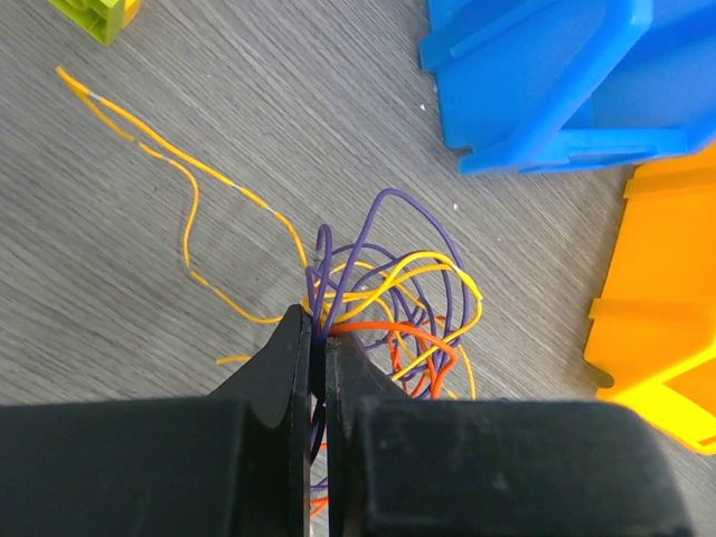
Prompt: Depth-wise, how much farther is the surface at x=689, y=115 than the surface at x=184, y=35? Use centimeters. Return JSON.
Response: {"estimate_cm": 8.0}

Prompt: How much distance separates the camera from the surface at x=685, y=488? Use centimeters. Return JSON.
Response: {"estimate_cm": 3.2}

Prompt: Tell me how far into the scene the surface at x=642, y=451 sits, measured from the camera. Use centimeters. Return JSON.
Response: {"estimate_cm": 3.4}

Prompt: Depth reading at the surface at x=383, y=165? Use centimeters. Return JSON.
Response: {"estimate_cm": 24.6}

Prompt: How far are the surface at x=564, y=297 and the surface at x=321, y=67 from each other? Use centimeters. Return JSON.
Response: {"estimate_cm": 20.5}

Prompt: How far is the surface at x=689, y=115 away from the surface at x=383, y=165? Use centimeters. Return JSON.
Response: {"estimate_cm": 17.7}

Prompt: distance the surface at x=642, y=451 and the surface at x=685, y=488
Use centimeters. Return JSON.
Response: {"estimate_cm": 0.3}

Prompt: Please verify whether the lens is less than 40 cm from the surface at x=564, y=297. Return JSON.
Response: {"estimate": true}

